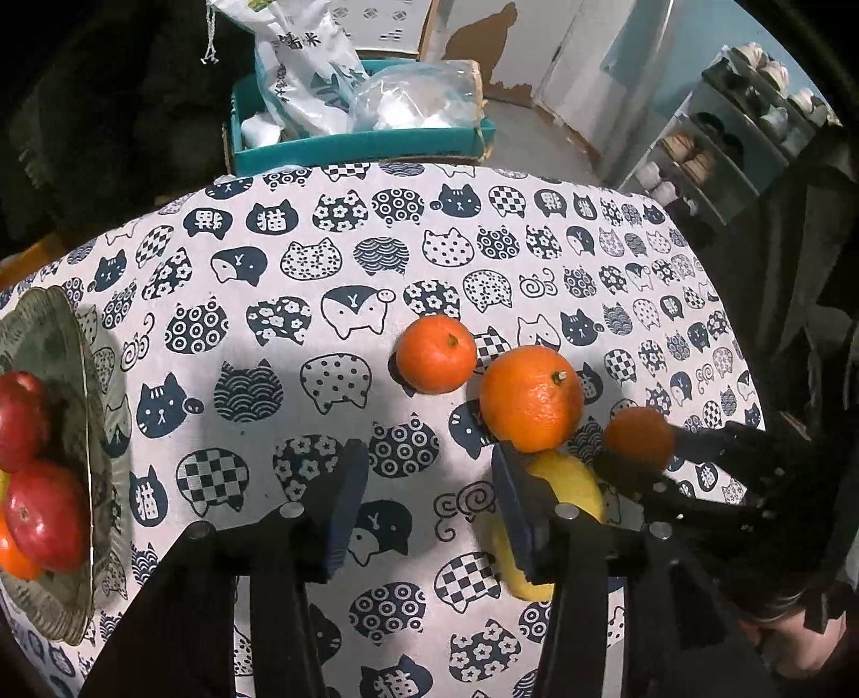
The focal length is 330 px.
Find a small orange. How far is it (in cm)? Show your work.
Location: (436, 350)
Edges: (408, 326), (464, 382)
Size in the image = √((464 - 408)² + (382 - 326)²) = 79 px
True size ≈ 4.3 cm
Depth = focal length · true size / size in the image = 330 · 4.3 / 79 = 18.0 cm
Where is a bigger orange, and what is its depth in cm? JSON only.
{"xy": [532, 401], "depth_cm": 16.4}
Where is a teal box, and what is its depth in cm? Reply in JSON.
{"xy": [365, 146], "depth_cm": 32.2}
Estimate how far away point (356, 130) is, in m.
0.345
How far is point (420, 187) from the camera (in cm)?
24.4
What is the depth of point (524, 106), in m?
1.325
